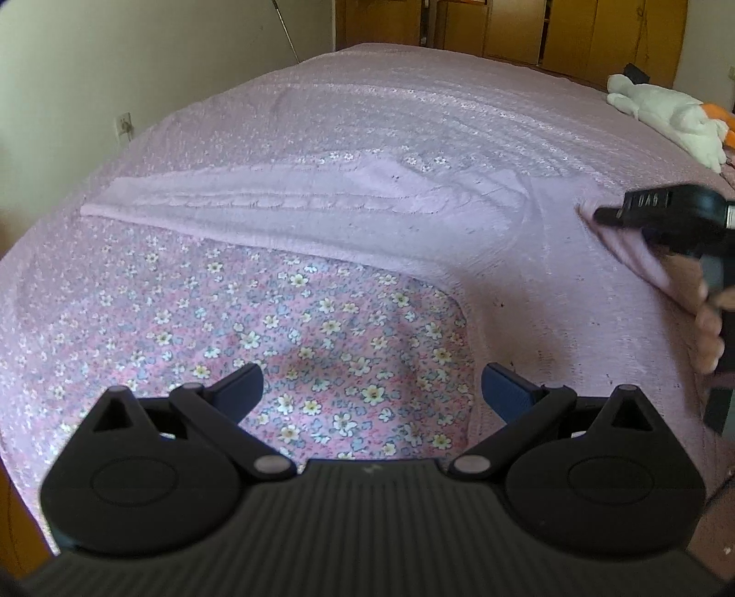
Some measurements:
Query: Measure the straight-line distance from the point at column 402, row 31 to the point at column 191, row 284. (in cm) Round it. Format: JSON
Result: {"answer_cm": 315}
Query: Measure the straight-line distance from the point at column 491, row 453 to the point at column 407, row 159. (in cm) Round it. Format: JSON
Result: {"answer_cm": 34}
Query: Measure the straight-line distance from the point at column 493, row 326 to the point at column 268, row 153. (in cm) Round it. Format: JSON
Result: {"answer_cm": 31}
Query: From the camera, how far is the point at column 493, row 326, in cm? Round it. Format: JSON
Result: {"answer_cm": 21}
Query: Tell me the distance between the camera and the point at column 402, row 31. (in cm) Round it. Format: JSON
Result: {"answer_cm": 242}
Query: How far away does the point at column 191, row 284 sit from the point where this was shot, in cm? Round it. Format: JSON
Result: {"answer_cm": 22}
